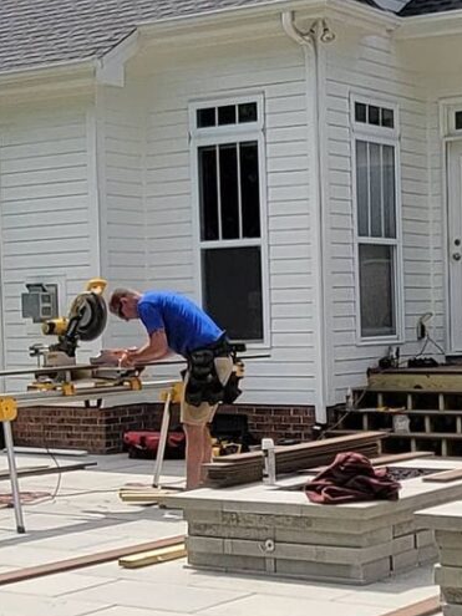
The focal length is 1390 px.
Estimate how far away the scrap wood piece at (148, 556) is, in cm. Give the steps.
Endpoints: (118, 565), (186, 549)
True span ≈ 38.8 cm
Span in pixels = √((186 − 118)² + (565 − 549)²) = 70 px
Distance from the camera = focal length × true span / span in pixels = 1390 × 38.8 / 70 = 770.5 cm
